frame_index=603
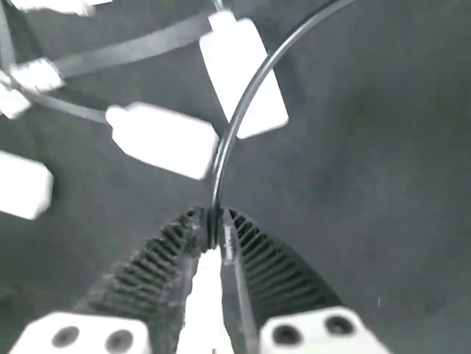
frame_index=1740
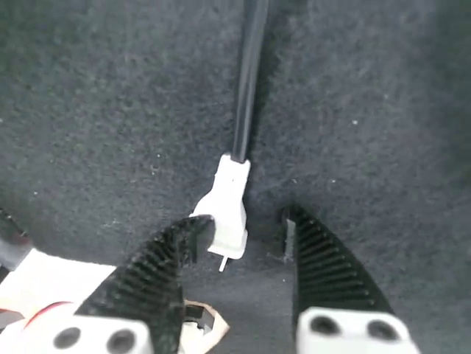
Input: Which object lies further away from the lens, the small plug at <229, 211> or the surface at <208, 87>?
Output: The small plug at <229, 211>.
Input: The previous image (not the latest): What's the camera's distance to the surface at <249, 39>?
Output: 16.2 centimeters.
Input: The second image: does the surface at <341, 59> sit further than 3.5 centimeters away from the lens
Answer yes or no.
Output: Yes.
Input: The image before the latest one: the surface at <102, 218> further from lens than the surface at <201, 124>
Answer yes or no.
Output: Yes.
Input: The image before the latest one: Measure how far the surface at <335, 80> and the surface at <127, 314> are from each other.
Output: 15.8 centimeters.
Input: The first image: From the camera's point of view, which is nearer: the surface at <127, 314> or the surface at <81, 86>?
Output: The surface at <127, 314>.
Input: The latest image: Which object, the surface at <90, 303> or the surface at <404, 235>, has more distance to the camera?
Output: The surface at <404, 235>.
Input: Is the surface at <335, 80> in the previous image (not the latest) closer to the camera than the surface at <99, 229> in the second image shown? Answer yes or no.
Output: No.
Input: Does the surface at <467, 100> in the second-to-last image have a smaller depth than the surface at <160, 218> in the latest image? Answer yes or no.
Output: No.
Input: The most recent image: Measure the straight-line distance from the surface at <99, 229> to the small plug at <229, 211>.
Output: 6.5 centimeters.
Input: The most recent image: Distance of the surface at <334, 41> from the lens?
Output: 8.2 centimeters.
